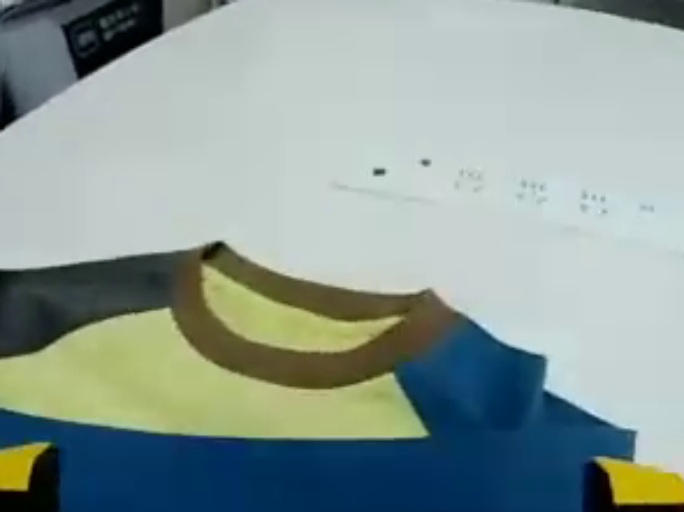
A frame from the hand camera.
In terms of depth, which comes first from the camera: pixel (142, 404) or pixel (246, 142)? Format: JSON -> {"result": "pixel (142, 404)"}
Now find how far pixel (246, 142) is from pixel (142, 404). Answer in cm. Format: JSON -> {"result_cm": 24.0}
Compared to pixel (156, 441), how much farther from the lens is pixel (293, 283) (cm)? Format: JSON -> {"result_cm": 6.3}
What is the direct line distance between pixel (156, 441) and pixel (293, 283) (cm)? Format: JSON -> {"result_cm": 10.3}
How far apart are pixel (390, 3) and pixel (474, 128) in real space, point to point (cm)? Format: JSON -> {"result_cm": 46.4}
From the camera's viewpoint, is pixel (390, 3) closer in than pixel (474, 128)? Format: JSON -> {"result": false}
